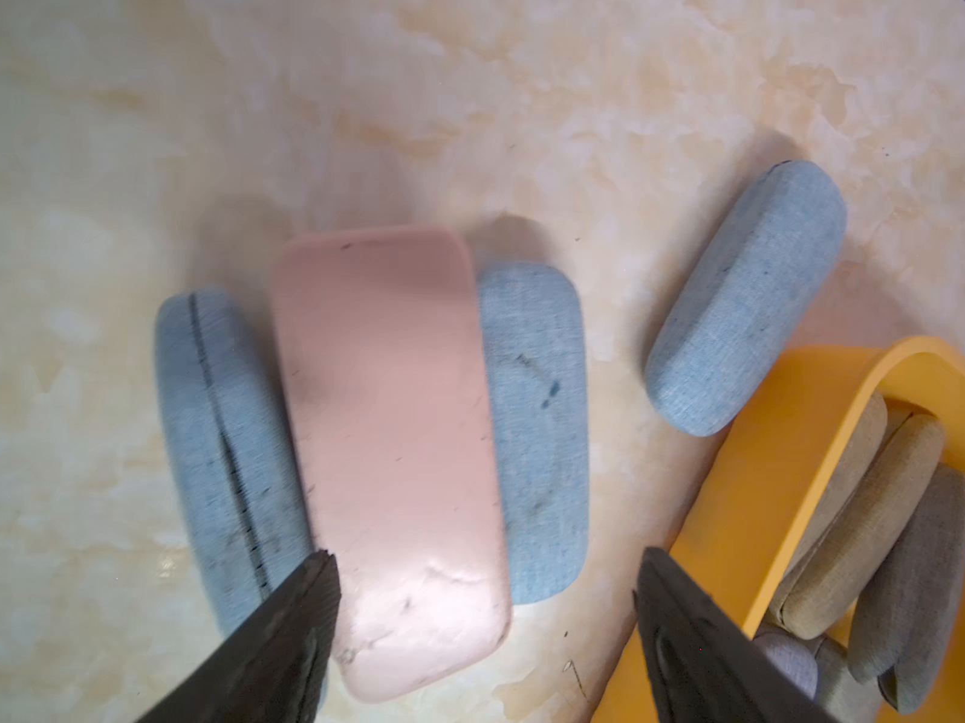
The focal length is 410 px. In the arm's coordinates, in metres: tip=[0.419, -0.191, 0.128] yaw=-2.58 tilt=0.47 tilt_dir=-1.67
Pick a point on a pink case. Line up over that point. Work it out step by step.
Pink case: at (376, 308)
Where the gripper would land: (434, 484)
Gap right in the image: about -0.018 m
Gap up in the image: about 0.059 m
Image right, in the arm's axes = (cos(yaw), sin(yaw)) = (cos(-2.58), sin(-2.58)) = (-0.846, -0.533)
Image up, in the arm's axes = (-sin(yaw), cos(yaw)) = (0.533, -0.846)
Move = gap right * image right + gap up * image up = -0.018 * (-0.846, -0.533) + 0.059 * (0.533, -0.846) = (0.047, -0.040) m
Goal = tip + move = (0.419, -0.191) + (0.047, -0.040) = (0.466, -0.231) m
Distance to move = sqrt(0.047^2 + (-0.040)^2) = 0.062 m
Lined up to begin with (within 0.02 m)? 0.062 >= 0.02, so no
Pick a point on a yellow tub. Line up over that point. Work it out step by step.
Yellow tub: at (776, 462)
Where the gripper would land: (434, 484)
Gap right in the image: about 0.187 m
Gap up in the image: about -0.020 m, ignoring height (the point only appears above the landing spot because of the viewpoint)
Image right, in the arm's axes = (cos(yaw), sin(yaw)) = (cos(-2.58), sin(-2.58)) = (-0.846, -0.533)
Image up, in the arm's axes = (-sin(yaw), cos(yaw)) = (0.533, -0.846)
Move = gap right * image right + gap up * image up = 0.187 * (-0.846, -0.533) + (-0.020) * (0.533, -0.846) = (-0.169, -0.083) m
Goal = tip + move = (0.419, -0.191) + (-0.169, -0.083) = (0.250, -0.274) m
Distance to move = sqrt((-0.169)^2 + (-0.083)^2) = 0.188 m
Lined up to begin with (within 0.02 m)? 0.188 >= 0.02, so no
